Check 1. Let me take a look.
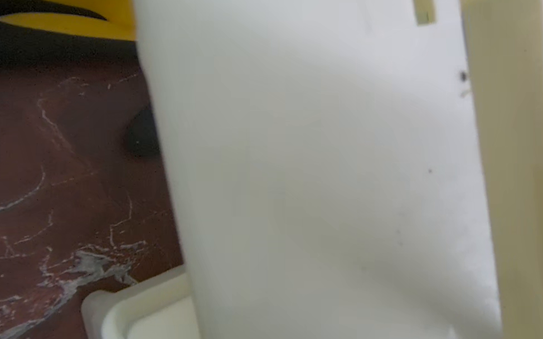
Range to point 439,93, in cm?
Point 439,93 sits about 7.2 cm away.
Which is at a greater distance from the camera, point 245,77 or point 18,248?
Point 18,248 is the more distant one.
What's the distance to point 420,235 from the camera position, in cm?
It's roughly 7.4 cm from the lens.
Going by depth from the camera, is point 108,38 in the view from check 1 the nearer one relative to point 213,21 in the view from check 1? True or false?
False.
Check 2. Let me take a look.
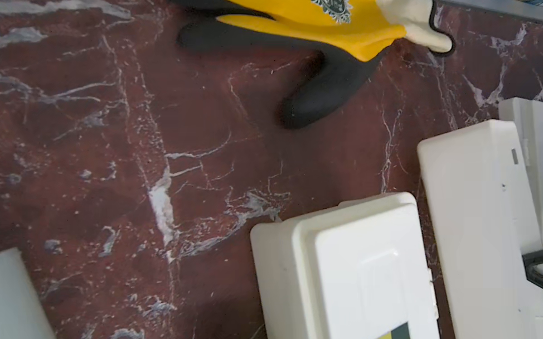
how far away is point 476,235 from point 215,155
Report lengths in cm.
I'd say 22.2 cm.
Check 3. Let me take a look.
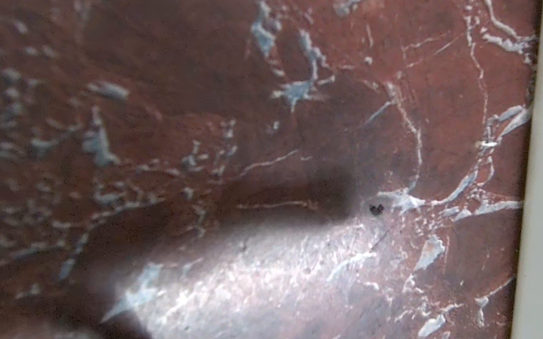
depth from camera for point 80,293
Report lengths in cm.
Looks like 9.5 cm.
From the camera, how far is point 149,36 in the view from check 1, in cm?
It's 8.0 cm away.
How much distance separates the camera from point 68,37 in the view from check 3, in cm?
8.0 cm from the camera.
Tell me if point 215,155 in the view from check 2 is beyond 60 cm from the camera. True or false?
False.
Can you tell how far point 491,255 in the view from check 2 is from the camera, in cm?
I'd say 29.0 cm.
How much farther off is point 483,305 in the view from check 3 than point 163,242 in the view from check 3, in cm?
Just about 4.9 cm.
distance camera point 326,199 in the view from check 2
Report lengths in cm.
I'd estimate 29.6 cm.
